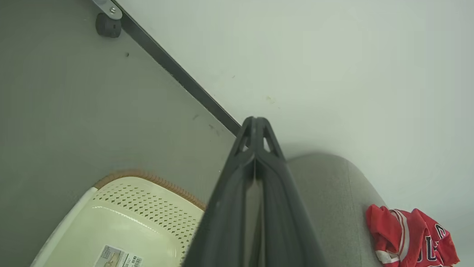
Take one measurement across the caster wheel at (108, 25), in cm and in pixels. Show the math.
Real size: about 5.9 cm
Edge pixels: (95, 22), (121, 29)
Apparent size = sqrt((121 - 95)^2 + (29 - 22)^2) = 27 px
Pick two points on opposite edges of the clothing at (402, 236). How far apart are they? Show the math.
Real size: about 15.9 cm
Edge pixels: (373, 236), (450, 236)
Apparent size = 450 - 373 = 77 px
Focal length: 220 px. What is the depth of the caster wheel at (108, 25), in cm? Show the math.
Distance from the camera = focal length * real size / apparent size = 220 * 5.9 / 27 = 48.1 cm
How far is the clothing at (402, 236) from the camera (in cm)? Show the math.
Distance from the camera = focal length * real size / apparent size = 220 * 15.9 / 77 = 45.4 cm
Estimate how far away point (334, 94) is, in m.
0.595
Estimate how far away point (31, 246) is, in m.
0.304
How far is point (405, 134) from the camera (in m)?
0.638
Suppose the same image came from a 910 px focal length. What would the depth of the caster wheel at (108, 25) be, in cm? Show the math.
Distance from the camera = focal length * real size / apparent size = 910 * 5.9 / 27 = 198.9 cm
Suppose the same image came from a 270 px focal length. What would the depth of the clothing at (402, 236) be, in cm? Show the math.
Distance from the camera = focal length * real size / apparent size = 270 * 15.9 / 77 = 55.8 cm
